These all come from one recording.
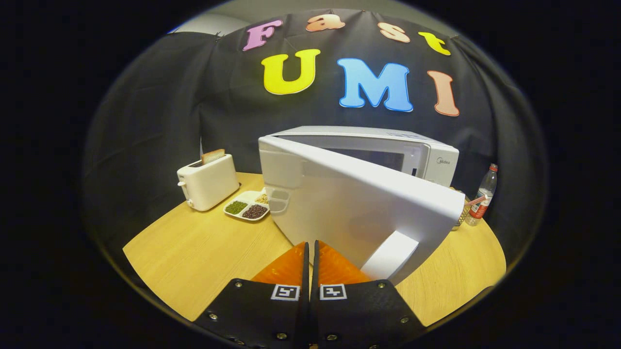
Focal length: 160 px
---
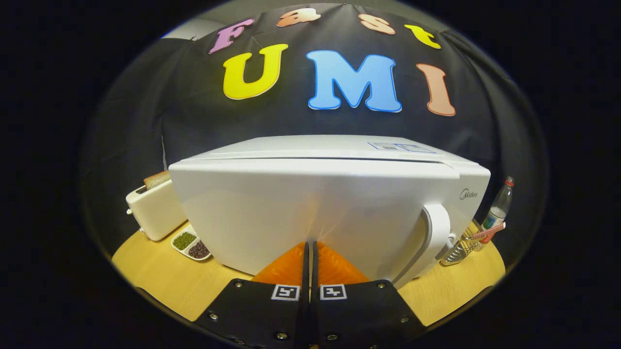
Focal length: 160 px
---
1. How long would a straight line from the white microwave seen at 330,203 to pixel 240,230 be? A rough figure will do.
~0.11 metres.
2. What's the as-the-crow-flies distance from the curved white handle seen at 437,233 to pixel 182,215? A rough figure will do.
~0.59 metres.
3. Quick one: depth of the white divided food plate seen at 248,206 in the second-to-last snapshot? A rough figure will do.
~0.46 metres.
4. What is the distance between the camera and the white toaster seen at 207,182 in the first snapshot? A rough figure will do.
~0.42 metres.
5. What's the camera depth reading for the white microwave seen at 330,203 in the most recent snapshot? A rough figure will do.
~0.12 metres.
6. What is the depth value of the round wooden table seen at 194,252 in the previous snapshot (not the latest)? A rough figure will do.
~0.26 metres.
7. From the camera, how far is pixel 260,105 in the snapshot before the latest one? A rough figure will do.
~0.68 metres.
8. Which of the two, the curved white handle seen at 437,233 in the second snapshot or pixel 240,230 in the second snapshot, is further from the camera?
Pixel 240,230 in the second snapshot.
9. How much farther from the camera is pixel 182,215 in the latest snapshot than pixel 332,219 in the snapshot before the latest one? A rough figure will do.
0.20 metres.
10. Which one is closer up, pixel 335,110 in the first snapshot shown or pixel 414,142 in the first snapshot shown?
Pixel 414,142 in the first snapshot shown.
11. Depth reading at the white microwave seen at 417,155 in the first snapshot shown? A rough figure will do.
~0.25 metres.
